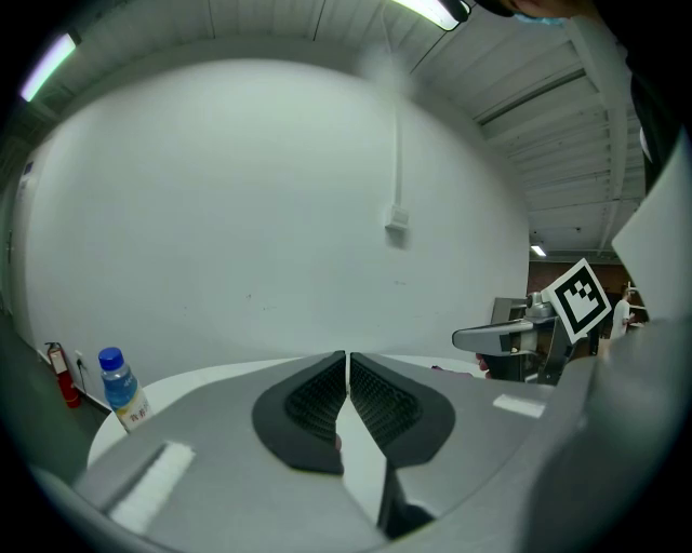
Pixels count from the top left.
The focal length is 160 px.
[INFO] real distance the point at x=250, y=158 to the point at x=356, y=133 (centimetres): 47.5
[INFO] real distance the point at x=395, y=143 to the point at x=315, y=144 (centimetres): 41.3
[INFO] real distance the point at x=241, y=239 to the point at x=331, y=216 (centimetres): 33.4
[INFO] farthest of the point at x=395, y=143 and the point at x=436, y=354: point at x=436, y=354
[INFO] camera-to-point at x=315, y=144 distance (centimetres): 55.8
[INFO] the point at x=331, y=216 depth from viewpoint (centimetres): 59.7
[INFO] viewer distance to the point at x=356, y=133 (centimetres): 60.9
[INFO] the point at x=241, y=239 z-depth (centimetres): 50.0
